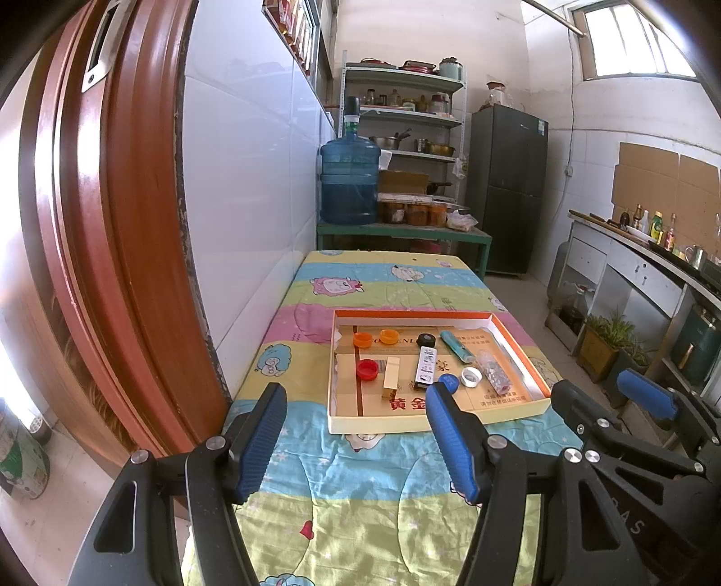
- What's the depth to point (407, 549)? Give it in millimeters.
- 176 mm
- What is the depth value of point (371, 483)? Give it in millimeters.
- 239 mm
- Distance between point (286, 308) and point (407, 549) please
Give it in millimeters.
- 458 mm
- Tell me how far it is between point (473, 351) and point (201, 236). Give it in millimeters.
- 422 mm
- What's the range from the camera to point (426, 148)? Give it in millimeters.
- 1948 mm
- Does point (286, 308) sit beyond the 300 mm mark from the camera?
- Yep
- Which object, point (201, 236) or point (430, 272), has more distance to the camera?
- Point (430, 272)
